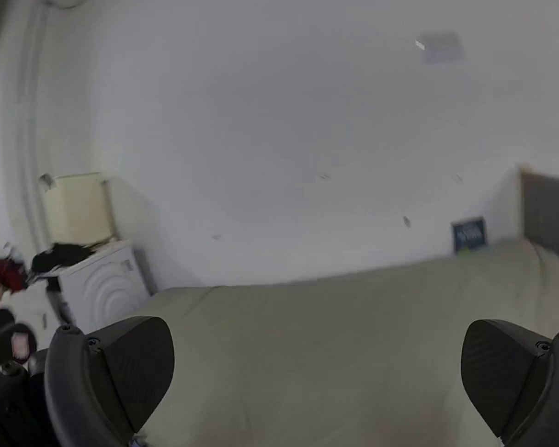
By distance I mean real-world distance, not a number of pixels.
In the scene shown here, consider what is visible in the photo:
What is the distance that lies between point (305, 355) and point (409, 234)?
74.6 centimetres

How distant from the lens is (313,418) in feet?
1.607

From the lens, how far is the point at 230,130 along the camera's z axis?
1246mm

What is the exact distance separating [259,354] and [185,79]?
1.370 m

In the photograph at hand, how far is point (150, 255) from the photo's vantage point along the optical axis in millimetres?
1666

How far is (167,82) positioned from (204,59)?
0.280 m

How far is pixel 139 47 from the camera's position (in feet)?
4.275

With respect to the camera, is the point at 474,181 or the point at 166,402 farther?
the point at 474,181

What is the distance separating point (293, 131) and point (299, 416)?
1.087 metres

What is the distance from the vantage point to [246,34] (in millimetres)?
1085

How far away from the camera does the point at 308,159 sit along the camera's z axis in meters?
1.164

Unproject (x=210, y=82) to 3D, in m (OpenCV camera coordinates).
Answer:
(-0.382, -0.723, 1.212)

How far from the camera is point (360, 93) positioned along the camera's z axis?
1.010 m

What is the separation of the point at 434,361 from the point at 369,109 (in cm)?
99.1

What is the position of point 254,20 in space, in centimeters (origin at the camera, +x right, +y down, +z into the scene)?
(-16.4, -101.1, 105.3)

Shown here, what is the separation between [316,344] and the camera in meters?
0.747

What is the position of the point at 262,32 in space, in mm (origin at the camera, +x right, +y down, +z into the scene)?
(-114, -930, 1059)

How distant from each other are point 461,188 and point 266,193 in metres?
0.932

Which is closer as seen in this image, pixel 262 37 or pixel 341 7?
pixel 341 7

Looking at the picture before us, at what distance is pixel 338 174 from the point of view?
44.90 inches
